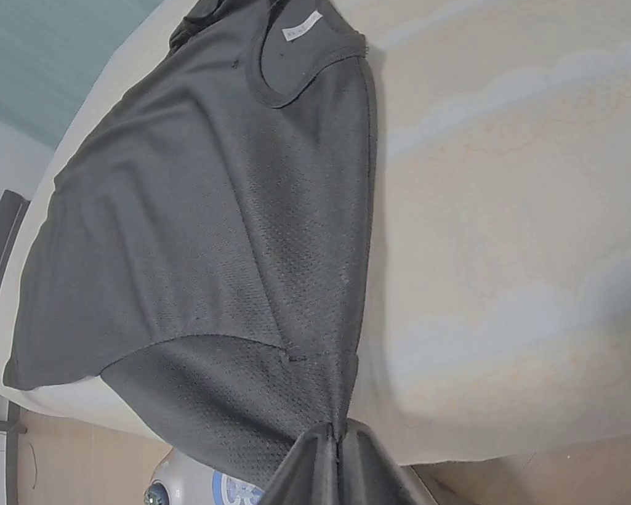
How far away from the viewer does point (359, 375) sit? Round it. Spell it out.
Ten centimetres
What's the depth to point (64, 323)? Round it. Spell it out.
Twenty-four centimetres
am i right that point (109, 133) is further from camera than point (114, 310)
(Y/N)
Y
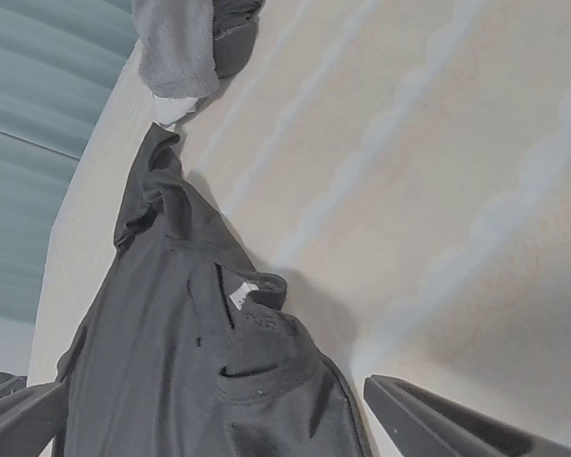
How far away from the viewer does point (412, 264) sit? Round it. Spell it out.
Fourteen centimetres
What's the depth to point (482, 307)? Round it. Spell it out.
Eleven centimetres
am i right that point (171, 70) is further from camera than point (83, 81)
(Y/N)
N
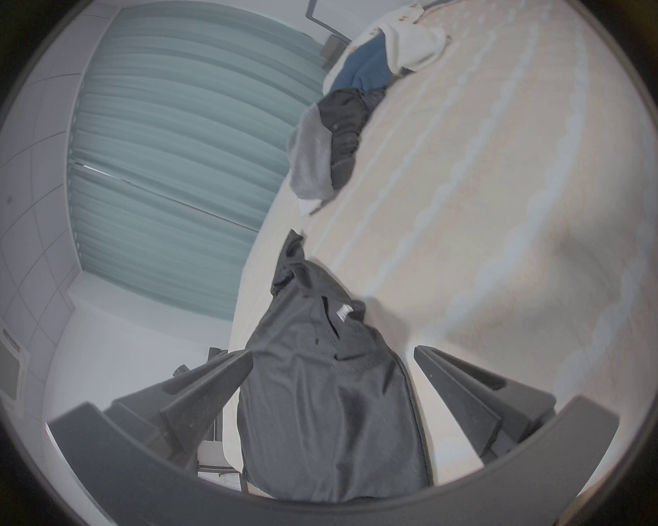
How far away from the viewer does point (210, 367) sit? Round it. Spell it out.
Six centimetres
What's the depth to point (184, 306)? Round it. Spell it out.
Two hundred nine centimetres
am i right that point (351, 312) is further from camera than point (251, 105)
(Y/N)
N
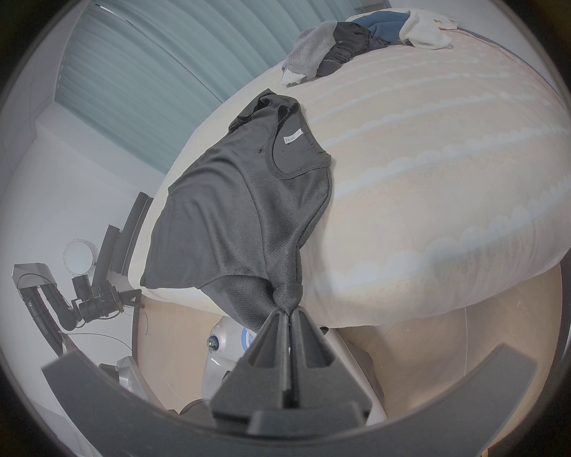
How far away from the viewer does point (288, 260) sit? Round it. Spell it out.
Eleven centimetres
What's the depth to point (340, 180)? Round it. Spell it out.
Fourteen centimetres
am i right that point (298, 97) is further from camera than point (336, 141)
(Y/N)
Y
